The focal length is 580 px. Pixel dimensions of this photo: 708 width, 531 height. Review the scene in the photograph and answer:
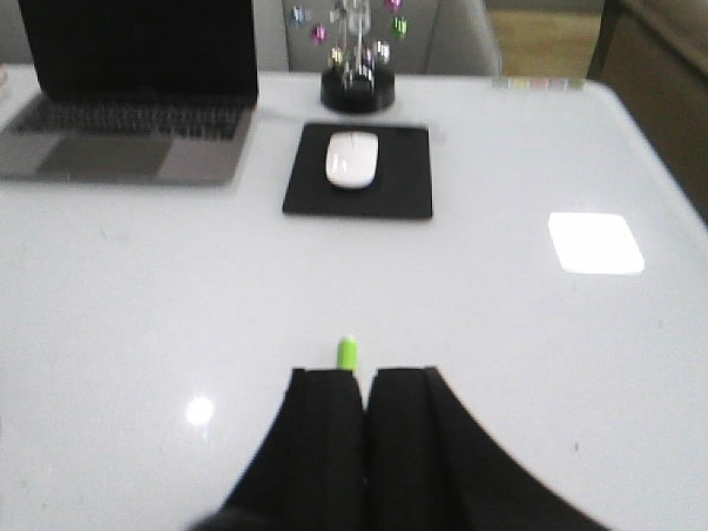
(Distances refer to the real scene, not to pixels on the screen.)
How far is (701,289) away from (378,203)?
0.32m

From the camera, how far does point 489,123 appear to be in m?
0.75

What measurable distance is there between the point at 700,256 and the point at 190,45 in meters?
0.64

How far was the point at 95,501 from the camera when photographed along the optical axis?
39.2 centimetres

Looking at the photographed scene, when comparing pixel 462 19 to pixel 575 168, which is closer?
pixel 575 168

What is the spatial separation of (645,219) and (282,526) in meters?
0.62

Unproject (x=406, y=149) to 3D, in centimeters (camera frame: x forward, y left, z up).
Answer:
(69.9, -6.4, 14.0)

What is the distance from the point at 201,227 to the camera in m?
0.59

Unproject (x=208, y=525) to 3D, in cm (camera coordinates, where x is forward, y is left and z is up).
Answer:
(7.5, 1.9, -3.3)

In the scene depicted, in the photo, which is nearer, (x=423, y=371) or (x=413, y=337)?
(x=423, y=371)

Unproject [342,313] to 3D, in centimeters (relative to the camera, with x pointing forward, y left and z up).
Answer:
(51.3, 1.0, -4.2)

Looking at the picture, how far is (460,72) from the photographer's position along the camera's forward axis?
0.91m

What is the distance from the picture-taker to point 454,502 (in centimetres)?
8.0

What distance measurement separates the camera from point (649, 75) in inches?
53.63

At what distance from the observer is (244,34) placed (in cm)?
73.7

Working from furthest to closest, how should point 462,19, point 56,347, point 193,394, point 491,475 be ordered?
point 462,19, point 56,347, point 193,394, point 491,475

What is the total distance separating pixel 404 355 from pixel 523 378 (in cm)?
9.6

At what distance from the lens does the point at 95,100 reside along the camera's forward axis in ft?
2.52

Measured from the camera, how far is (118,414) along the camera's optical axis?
439 millimetres

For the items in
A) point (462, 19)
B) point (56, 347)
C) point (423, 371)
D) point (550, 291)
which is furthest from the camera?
point (462, 19)

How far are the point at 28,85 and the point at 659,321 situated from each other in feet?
2.76

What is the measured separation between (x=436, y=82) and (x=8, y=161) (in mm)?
562

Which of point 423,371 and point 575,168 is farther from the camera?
point 575,168
